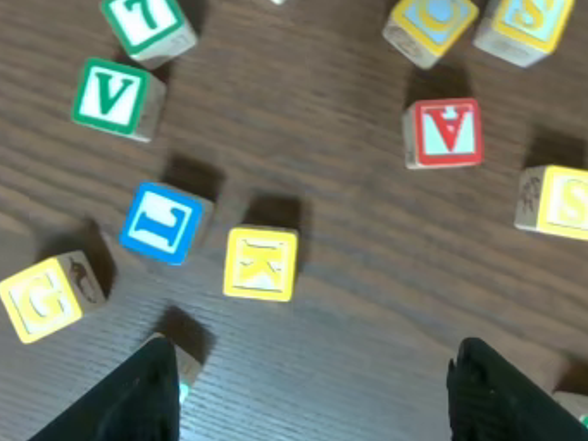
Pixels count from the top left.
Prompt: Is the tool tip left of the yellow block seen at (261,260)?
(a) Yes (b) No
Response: (b)

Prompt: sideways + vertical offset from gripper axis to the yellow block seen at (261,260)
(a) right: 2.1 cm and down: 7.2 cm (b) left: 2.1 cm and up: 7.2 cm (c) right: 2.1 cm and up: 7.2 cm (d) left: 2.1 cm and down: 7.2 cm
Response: (d)

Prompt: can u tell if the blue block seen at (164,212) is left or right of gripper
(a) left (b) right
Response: (a)

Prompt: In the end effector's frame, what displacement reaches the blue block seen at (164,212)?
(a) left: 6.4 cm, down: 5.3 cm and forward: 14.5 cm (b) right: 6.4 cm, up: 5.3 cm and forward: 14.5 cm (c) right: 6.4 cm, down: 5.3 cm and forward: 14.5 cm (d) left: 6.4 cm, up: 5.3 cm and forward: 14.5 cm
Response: (a)

